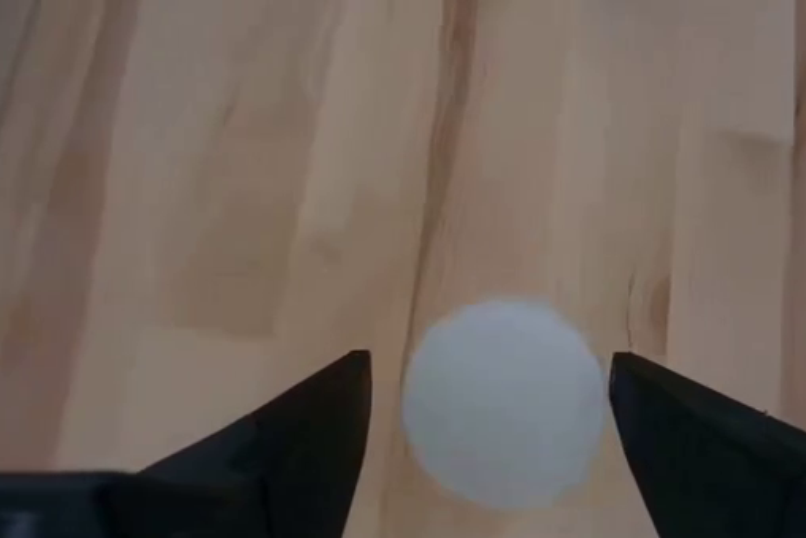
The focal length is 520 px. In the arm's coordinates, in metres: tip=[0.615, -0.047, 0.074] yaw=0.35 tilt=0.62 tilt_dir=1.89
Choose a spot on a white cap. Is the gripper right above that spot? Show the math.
White cap: pixel (502, 402)
Where the gripper would land: (501, 380)
Offset right in the image ≈ -0.002 m
Offset up in the image ≈ -0.006 m
Image right, in the arm's axes = (cos(yaw), sin(yaw)) = (cos(0.35), sin(0.35)) = (0.939, 0.343)
Image up, in the arm's axes = (-sin(yaw), cos(yaw)) = (-0.343, 0.939)
Move = offset right · image right + offset up · image up = -0.002 · (0.939, 0.343) + (-0.006) · (-0.343, 0.939) = (0.000, -0.006) m
New position = tip + move = (0.615, -0.047) + (0.000, -0.006) = (0.615, -0.053) m
Distance to move = √(0.000² + (-0.006)²) = 0.006 m
Lined up (within 0.02 m)? 0.006 < 0.02, so yes
